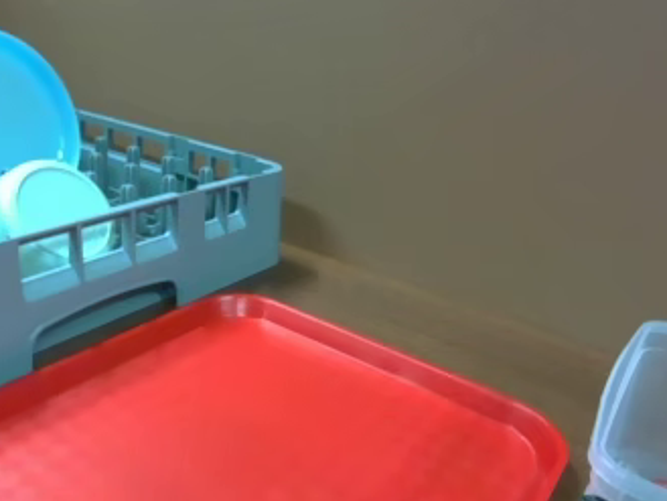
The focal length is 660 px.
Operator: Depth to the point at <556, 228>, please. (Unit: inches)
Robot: ~23.8 inches
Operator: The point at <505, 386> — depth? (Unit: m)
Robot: ~0.521 meters
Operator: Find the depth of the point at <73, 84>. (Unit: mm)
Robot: ~866 millimeters
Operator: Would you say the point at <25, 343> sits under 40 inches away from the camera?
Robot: yes
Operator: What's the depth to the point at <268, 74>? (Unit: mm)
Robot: ~710 millimeters
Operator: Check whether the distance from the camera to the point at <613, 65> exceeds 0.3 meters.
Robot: yes
